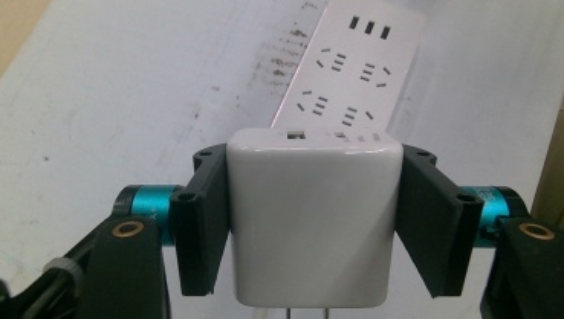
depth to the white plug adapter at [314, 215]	9.7 centimeters
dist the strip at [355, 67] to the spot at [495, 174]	14.9 centimeters
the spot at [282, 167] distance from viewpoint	9.4 centimeters
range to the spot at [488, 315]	7.4 centimeters
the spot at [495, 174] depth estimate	27.8 centimeters
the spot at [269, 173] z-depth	9.4 centimeters
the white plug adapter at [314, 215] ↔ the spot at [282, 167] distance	1.8 centimeters
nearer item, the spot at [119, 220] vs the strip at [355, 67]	the spot at [119, 220]
